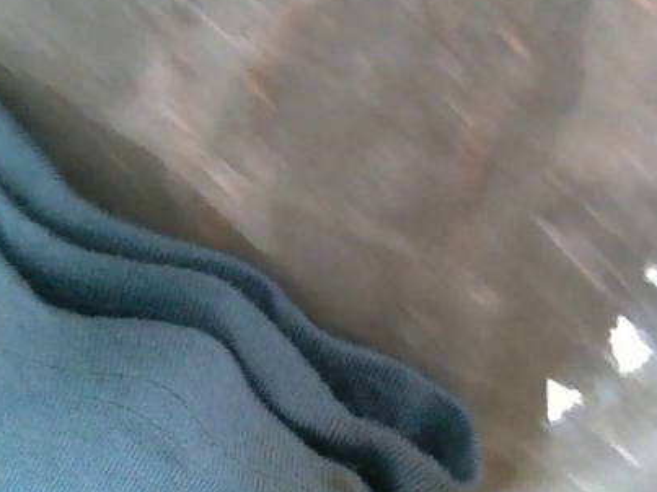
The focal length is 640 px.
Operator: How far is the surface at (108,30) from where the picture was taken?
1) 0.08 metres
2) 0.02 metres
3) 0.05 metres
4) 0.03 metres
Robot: 1
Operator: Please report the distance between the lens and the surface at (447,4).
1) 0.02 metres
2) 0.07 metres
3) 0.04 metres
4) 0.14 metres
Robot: 2
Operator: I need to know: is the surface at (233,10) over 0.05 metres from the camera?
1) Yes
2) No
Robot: 1
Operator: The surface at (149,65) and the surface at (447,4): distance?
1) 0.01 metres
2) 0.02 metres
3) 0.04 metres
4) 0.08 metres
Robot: 3
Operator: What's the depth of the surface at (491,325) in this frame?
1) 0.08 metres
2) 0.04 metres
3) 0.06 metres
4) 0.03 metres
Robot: 1
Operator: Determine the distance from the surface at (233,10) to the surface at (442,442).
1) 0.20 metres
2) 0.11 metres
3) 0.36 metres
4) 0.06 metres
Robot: 4
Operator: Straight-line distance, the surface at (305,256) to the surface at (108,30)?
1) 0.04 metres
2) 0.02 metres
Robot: 1
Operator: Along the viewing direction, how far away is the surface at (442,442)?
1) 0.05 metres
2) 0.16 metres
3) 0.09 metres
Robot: 3
